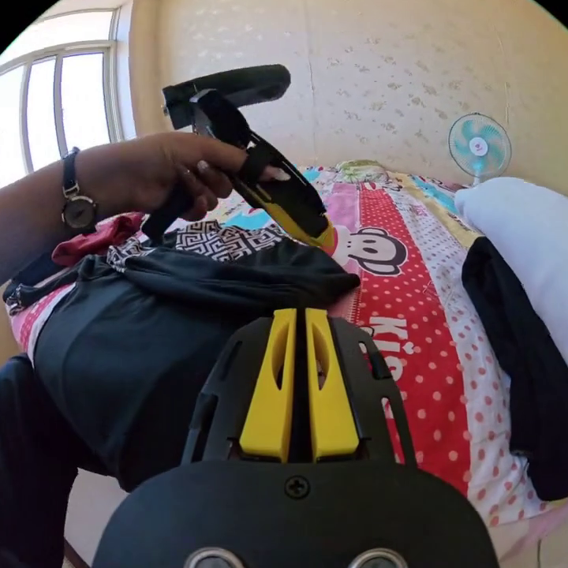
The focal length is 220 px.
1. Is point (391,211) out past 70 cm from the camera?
no
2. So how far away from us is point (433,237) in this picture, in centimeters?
36.7 cm
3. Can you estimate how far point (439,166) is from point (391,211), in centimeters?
101.2 cm
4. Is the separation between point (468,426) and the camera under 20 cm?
yes
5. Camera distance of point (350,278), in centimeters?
23.3 cm
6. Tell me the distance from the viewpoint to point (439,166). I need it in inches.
40.9 in
